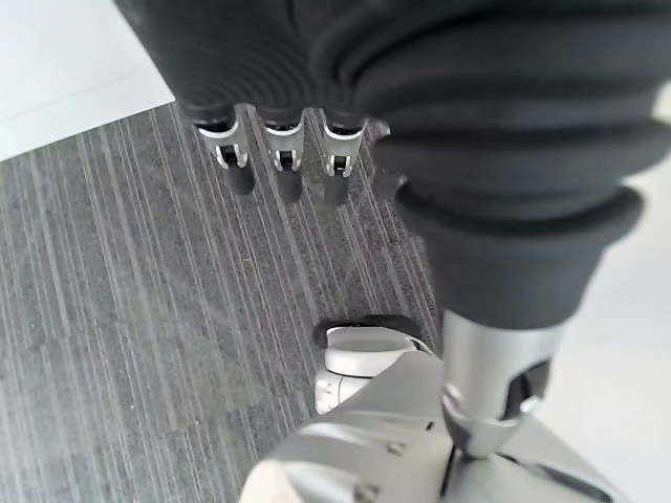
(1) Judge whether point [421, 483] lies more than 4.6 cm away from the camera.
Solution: Yes
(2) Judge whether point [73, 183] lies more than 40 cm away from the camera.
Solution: Yes
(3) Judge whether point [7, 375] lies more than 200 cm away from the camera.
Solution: No
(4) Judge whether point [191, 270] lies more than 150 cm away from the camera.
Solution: No
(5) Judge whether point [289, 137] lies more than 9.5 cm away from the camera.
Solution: Yes
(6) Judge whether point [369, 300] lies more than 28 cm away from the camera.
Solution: Yes
